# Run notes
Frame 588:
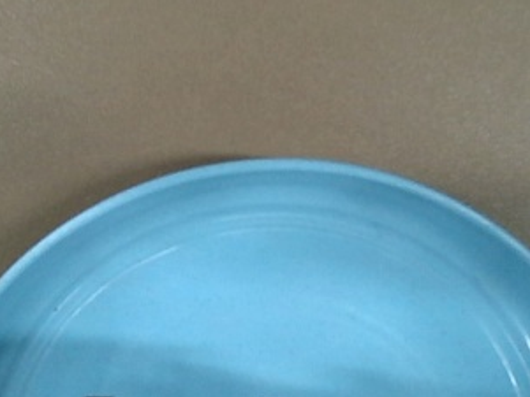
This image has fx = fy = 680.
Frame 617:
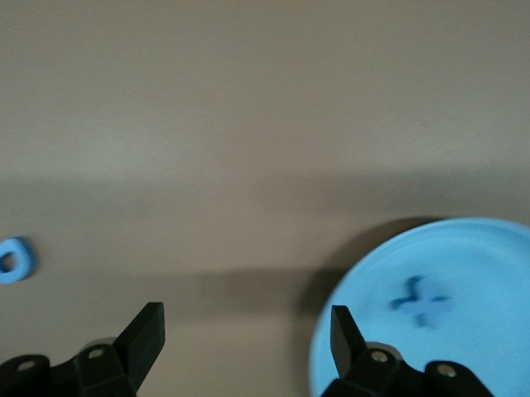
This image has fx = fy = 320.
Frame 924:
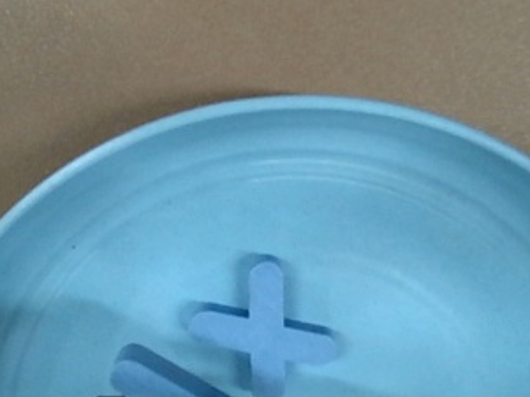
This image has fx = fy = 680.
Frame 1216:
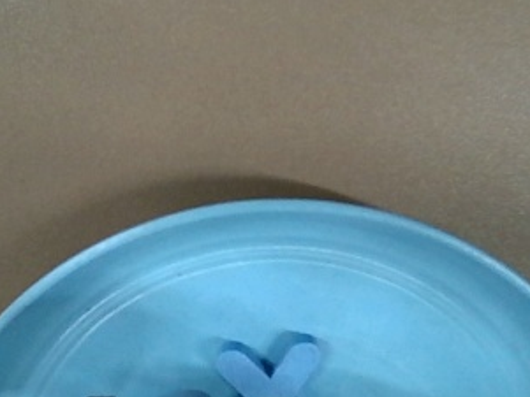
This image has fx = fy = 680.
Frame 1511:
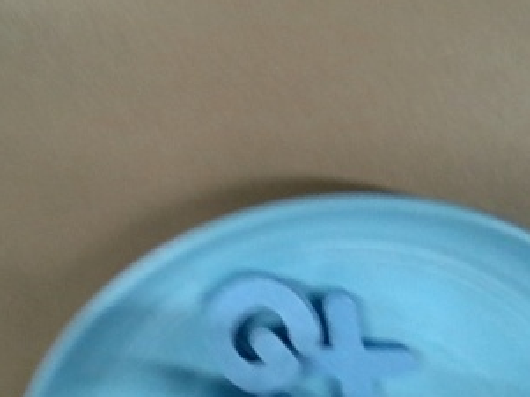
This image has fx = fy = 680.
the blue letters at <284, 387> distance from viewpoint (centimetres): 20.6
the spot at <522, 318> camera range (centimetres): 20.3
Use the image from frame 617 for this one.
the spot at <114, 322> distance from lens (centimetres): 20.7
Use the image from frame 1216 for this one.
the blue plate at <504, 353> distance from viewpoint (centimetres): 16.4
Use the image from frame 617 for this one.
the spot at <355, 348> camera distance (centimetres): 11.6
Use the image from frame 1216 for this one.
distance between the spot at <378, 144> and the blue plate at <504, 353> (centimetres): 5.8
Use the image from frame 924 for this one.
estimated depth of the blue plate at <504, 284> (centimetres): 16.3
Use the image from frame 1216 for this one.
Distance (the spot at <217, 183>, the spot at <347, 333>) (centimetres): 4.8
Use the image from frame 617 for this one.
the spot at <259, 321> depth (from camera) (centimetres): 20.8
